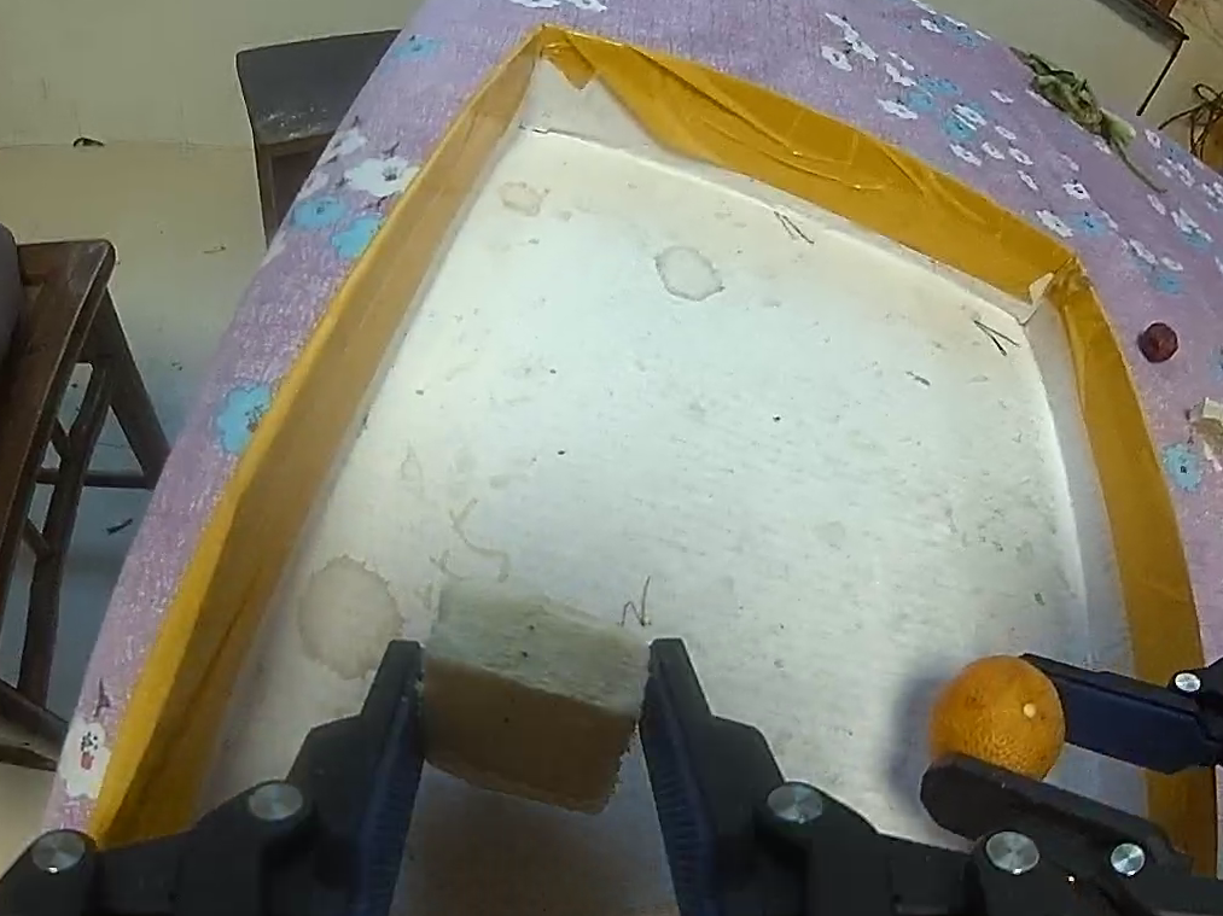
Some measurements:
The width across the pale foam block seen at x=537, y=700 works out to 31mm.
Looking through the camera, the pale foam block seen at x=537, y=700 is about 101mm away.
